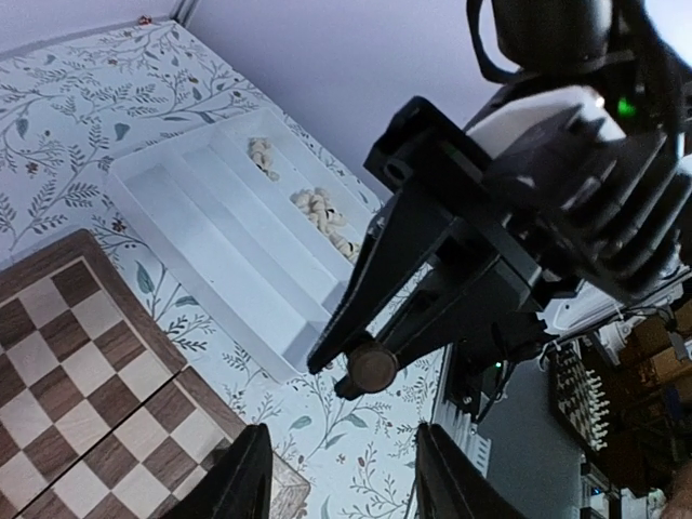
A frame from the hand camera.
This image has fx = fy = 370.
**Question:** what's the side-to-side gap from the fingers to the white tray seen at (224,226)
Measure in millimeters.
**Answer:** Something like 124 millimeters left.

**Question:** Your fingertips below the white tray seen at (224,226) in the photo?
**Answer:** Yes.

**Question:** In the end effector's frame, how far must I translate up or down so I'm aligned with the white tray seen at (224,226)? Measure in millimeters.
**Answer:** You'd move 45 millimeters down.

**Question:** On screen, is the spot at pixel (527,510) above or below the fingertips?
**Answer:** In the photo, the spot at pixel (527,510) is below the fingertips.

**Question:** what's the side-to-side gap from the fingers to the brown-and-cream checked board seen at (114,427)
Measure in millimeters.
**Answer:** Something like 155 millimeters left.

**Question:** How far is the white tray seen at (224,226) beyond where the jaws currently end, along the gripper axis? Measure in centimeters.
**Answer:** 28.1 centimeters in the pointing direction.

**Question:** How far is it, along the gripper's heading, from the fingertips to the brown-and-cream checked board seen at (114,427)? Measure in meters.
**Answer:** Roughly 0.065 meters ahead of the tips.

